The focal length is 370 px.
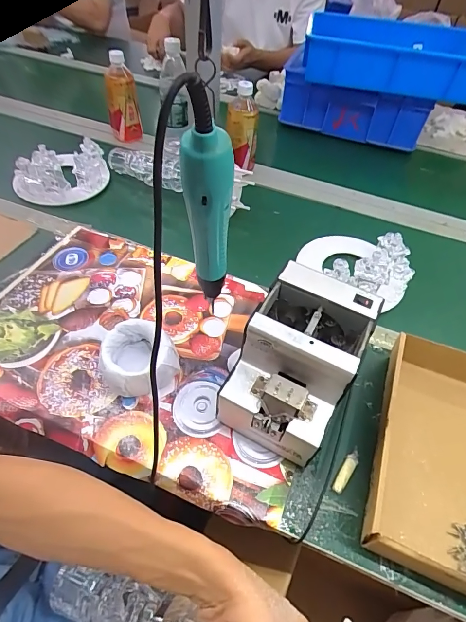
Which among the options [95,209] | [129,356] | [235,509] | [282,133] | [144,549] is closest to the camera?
[144,549]

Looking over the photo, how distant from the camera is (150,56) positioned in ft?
3.88

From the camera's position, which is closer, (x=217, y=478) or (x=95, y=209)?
(x=217, y=478)

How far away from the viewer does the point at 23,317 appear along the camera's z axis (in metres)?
0.55

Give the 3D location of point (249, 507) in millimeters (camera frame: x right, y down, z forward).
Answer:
(19, 224, 417)

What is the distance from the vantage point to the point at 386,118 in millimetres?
942

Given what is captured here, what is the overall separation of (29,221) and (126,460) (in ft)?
1.62

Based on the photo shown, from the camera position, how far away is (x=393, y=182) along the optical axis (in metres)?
1.11

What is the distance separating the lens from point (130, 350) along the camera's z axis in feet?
1.69

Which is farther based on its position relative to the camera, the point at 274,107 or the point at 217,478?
the point at 274,107

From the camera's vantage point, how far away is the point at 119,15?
146.8 cm

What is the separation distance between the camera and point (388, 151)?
99.6 centimetres

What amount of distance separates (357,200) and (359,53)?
32.7 centimetres

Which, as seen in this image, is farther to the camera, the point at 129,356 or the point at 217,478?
the point at 129,356

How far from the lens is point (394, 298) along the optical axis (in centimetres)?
61.8

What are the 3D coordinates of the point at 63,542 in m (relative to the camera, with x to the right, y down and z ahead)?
(-0.144, 0.197, 0.312)

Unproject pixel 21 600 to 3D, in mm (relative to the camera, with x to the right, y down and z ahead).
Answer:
(-242, 330, 417)

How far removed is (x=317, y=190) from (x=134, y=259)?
436 millimetres

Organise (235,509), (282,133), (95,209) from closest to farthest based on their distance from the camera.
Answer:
1. (235,509)
2. (95,209)
3. (282,133)

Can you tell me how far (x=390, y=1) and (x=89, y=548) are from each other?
1651mm

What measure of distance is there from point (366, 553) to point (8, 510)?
358 mm

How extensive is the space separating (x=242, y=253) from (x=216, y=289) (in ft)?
1.37

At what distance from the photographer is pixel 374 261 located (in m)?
0.55
